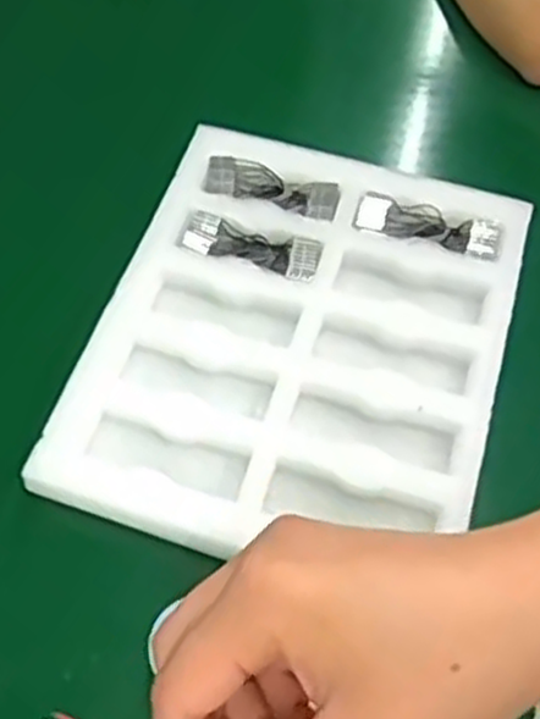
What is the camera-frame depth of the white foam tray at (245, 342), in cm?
64.9
